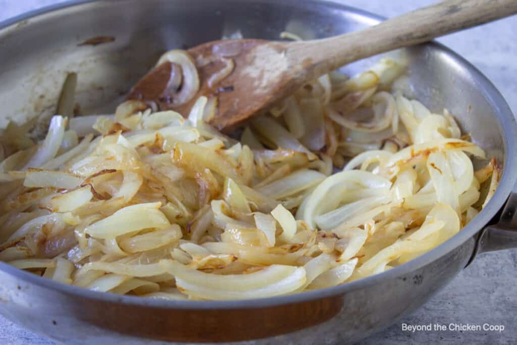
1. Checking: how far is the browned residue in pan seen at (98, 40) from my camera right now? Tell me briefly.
597mm from the camera.
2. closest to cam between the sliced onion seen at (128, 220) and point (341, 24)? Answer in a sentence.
The sliced onion seen at (128, 220) is closest.
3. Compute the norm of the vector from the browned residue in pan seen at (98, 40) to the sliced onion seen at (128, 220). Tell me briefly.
approx 188mm
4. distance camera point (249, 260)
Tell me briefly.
Roughly 442mm.
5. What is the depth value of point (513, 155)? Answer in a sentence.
That's 465mm.
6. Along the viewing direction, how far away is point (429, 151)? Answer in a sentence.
It's 514mm away.
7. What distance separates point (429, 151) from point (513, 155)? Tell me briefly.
approx 60mm
